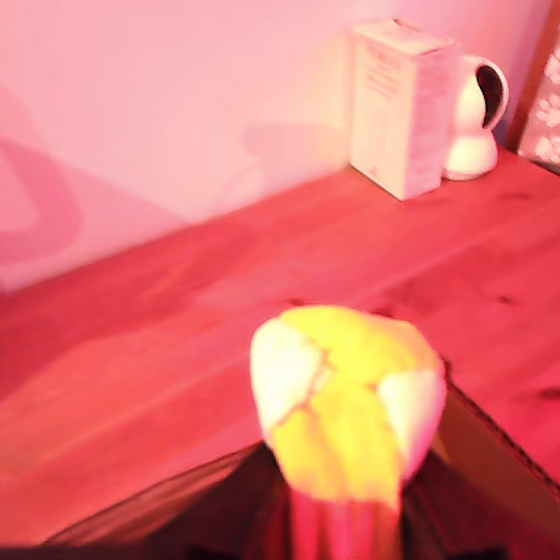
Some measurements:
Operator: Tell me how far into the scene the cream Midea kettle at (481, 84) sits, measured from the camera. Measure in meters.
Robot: About 0.607 m from the camera.
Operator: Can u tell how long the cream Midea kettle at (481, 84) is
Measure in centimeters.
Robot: It comes to about 11.4 cm.
